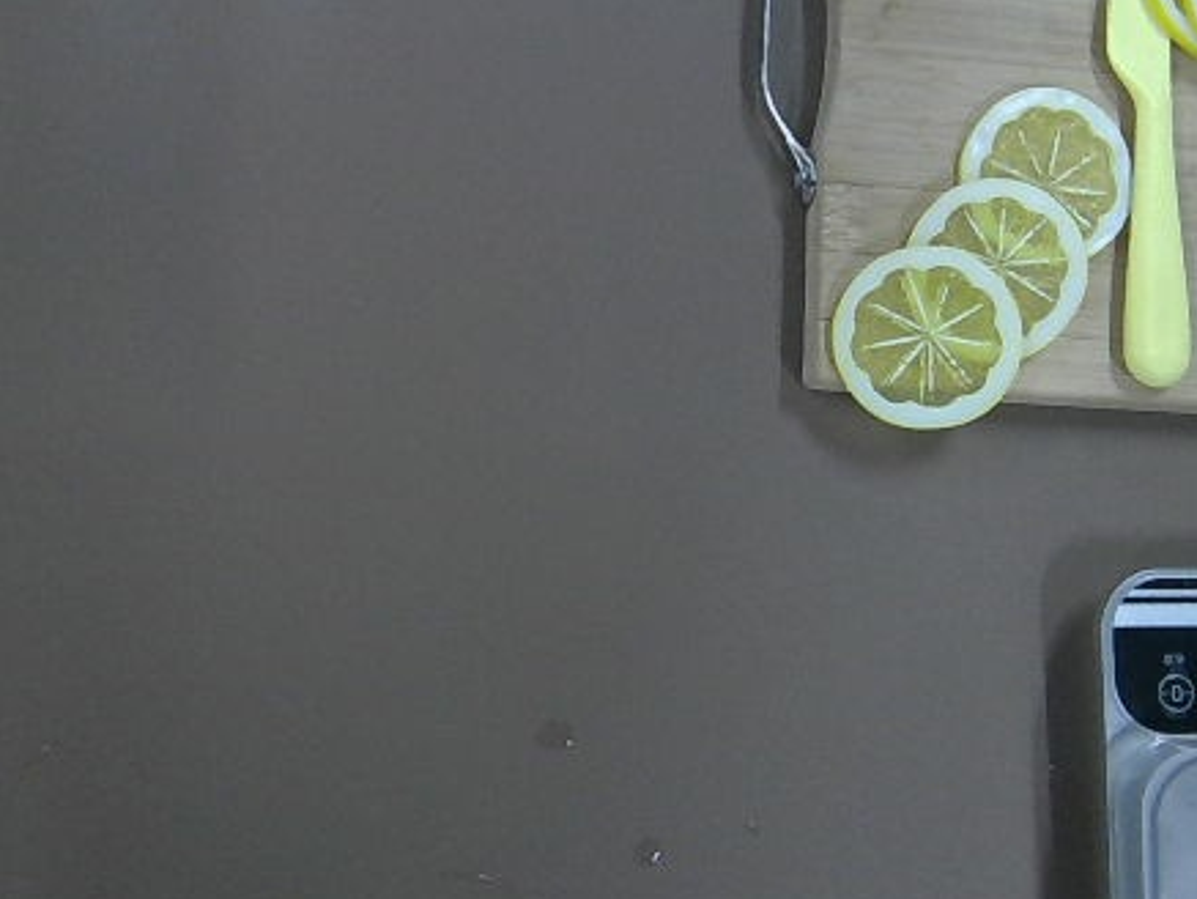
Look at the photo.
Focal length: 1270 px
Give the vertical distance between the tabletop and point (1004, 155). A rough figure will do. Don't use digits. twenty-two millimetres
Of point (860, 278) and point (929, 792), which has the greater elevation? point (860, 278)
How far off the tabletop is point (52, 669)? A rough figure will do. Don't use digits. zero millimetres
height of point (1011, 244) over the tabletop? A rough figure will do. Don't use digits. twenty-five millimetres
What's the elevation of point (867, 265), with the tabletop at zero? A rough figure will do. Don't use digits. twenty-five millimetres
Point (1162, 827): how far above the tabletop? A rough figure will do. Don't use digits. thirty-seven millimetres
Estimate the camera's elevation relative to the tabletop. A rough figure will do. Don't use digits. four hundred two millimetres
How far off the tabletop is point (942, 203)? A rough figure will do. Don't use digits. twenty-five millimetres
